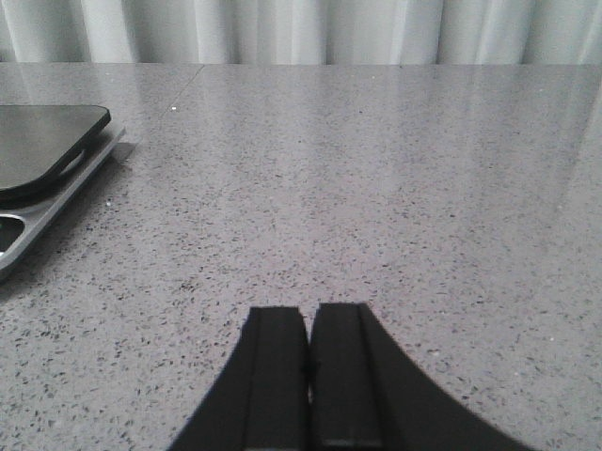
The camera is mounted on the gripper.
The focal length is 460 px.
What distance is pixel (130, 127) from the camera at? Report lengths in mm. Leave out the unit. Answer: 434
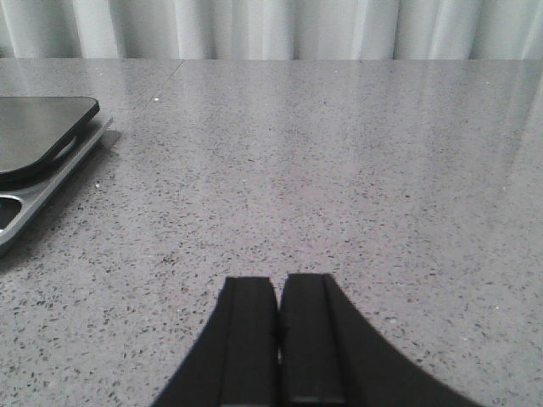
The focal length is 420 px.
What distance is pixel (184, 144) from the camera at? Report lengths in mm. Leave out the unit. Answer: 374
